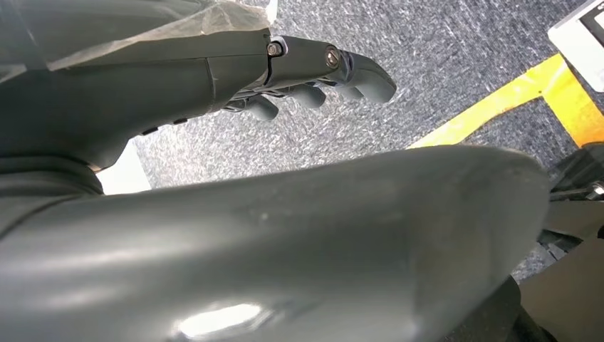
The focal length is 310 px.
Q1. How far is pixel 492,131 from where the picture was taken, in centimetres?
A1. About 61.4 centimetres.

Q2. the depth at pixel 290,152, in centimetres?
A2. The depth is 98.4 centimetres.

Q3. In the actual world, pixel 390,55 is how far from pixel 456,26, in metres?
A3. Around 0.145 metres.

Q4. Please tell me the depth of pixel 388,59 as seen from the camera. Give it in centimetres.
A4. About 71.9 centimetres from the camera.

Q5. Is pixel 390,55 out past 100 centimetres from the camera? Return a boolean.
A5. false

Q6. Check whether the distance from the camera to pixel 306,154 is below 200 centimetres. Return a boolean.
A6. true

